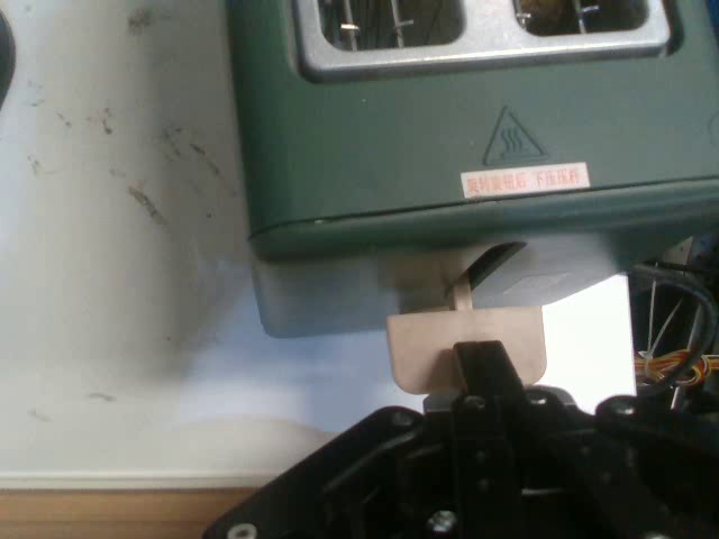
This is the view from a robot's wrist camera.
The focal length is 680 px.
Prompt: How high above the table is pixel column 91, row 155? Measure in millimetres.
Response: 0 mm

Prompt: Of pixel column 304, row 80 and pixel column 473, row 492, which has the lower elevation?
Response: pixel column 304, row 80

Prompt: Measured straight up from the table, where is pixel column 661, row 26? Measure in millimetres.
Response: 160 mm

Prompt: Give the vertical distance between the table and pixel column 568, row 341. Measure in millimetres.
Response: 0 mm

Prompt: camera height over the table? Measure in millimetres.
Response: 303 mm

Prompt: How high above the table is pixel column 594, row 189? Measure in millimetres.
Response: 159 mm

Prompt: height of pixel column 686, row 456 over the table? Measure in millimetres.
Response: 179 mm

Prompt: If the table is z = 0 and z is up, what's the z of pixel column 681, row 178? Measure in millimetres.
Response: 159 mm

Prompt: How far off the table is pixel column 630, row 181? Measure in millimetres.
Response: 159 mm

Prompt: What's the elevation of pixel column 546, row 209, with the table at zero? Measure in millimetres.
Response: 157 mm

